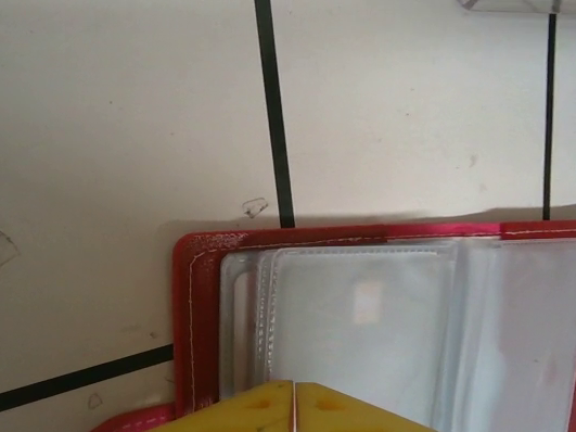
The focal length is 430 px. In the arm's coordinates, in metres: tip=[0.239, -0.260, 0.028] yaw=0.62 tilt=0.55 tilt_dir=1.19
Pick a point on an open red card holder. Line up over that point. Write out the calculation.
Open red card holder: pixel (191, 309)
Going straight down, the gripper lands at: (269, 376)
Offset right in the picture ≈ -0.018 m
Offset up in the picture ≈ 0.019 m
Picture right, in the arm's axes = (cos(yaw), sin(yaw)) = (cos(0.62), sin(0.62)) = (0.814, 0.581)
Picture up, in the arm's axes = (-sin(yaw), cos(yaw)) = (-0.581, 0.814)
Move = offset right * picture right + offset up * picture up = -0.018 * (0.814, 0.581) + 0.019 * (-0.581, 0.814) = (-0.026, 0.005) m
Target = tip + move = (0.239, -0.260) + (-0.026, 0.005) = (0.213, -0.255) m
Length of the move = sqrt((-0.026)^2 + 0.005^2) = 0.026 m
Lined up before the move (within 0.02 m)? 0.026 >= 0.02, so no
